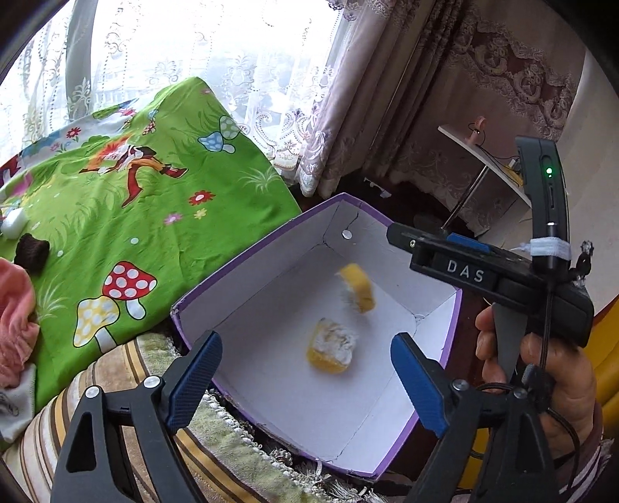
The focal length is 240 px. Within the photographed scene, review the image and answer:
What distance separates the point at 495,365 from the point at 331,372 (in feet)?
0.70

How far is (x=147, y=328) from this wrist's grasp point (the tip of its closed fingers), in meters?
0.15

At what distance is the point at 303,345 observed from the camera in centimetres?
31.4

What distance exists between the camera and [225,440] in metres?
0.11

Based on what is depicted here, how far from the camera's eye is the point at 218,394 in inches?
6.25

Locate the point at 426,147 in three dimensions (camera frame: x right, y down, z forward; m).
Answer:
(0.829, -0.821, 1.330)

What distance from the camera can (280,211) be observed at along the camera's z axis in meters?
0.30

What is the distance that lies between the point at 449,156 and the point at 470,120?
32.9 centimetres

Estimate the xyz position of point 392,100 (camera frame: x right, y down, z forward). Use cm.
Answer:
(54.4, -104.4, 114.7)

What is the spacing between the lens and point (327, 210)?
348 mm

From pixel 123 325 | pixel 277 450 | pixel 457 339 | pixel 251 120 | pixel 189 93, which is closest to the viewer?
pixel 277 450

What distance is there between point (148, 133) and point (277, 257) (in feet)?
1.18

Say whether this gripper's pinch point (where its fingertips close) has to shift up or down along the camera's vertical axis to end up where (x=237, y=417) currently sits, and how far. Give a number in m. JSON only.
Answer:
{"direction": "down", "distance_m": 0.078}

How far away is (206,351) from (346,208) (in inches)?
12.86

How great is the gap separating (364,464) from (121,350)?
0.809 ft

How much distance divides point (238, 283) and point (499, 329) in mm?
259

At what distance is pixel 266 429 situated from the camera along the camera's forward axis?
14.9 cm

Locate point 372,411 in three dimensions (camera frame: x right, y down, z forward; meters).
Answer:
(0.093, 0.197, 0.274)

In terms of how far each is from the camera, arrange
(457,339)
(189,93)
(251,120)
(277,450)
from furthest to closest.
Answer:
1. (457,339)
2. (251,120)
3. (189,93)
4. (277,450)

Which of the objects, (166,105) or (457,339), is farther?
(457,339)

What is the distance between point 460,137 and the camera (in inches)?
35.58

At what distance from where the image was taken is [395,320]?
1.240ft

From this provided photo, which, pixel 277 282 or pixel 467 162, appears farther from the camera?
pixel 467 162

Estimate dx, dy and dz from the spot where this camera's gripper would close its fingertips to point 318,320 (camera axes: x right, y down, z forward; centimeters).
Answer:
(2.0, 4.3, 21.3)

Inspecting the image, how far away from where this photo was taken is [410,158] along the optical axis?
1.43m

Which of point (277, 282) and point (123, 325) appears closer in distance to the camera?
point (123, 325)

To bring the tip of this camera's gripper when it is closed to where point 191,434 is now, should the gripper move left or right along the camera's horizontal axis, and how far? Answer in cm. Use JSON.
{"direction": "left", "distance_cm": 6.6}
